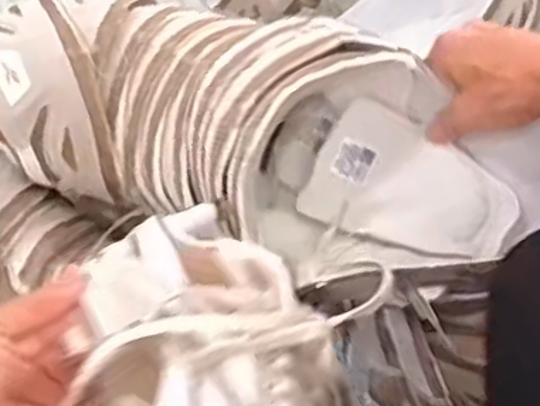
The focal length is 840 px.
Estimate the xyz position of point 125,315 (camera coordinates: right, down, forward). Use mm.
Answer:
(-63, 49, 380)

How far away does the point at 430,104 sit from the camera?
0.516m

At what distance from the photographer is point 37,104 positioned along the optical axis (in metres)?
0.552

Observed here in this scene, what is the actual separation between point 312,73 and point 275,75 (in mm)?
23

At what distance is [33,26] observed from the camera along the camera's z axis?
1.880 feet

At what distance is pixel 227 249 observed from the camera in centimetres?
41.0

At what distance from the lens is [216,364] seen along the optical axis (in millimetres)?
380

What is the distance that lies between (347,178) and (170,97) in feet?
0.424

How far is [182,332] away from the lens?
1.250ft

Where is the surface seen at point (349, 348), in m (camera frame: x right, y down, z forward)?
(0.061, 0.108, 0.634)

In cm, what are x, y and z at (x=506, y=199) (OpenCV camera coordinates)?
(15.1, -0.3, 52.3)

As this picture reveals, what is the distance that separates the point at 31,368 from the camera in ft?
1.319

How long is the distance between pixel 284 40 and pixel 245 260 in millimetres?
179

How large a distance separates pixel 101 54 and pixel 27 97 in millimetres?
56

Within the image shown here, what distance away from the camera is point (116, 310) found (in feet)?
1.251

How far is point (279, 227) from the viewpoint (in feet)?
1.779

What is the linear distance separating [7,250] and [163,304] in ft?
0.689

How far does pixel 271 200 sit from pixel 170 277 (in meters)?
0.180
